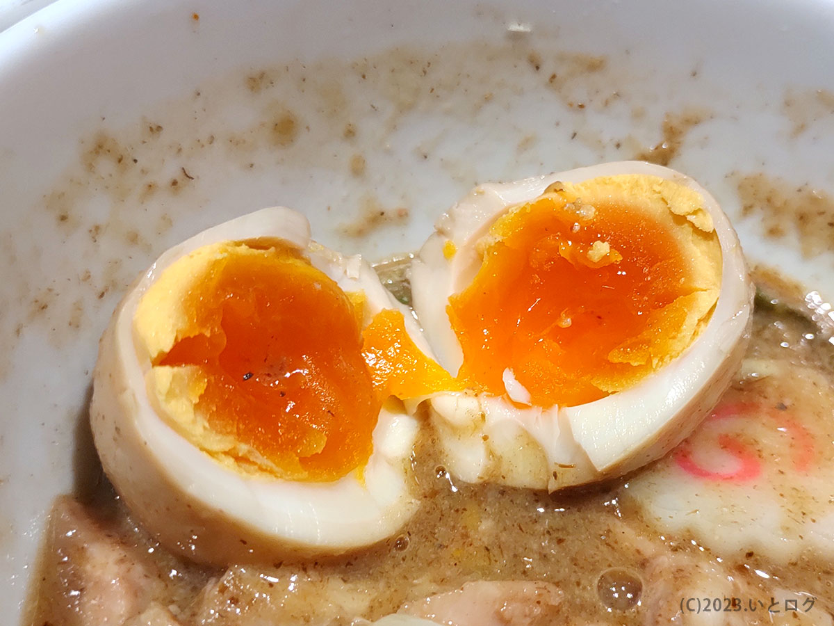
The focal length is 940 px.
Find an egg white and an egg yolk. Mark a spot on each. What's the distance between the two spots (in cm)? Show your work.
Egg white: pixel (220, 491), depth ≈ 12.1 cm
Egg yolk: pixel (288, 362), depth ≈ 13.5 cm
Gap across the image ≈ 1.7 cm
Depth gap = 13.5 - 12.1 = 1.4 cm
Straight-line distance = √(gap across the image² + depth gap²) = √(1.7² + 1.4²) = 2.2 cm
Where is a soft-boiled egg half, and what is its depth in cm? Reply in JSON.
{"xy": [261, 396], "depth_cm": 13.1}
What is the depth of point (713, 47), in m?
0.152
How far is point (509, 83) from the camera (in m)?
0.162
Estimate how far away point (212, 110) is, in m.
0.148
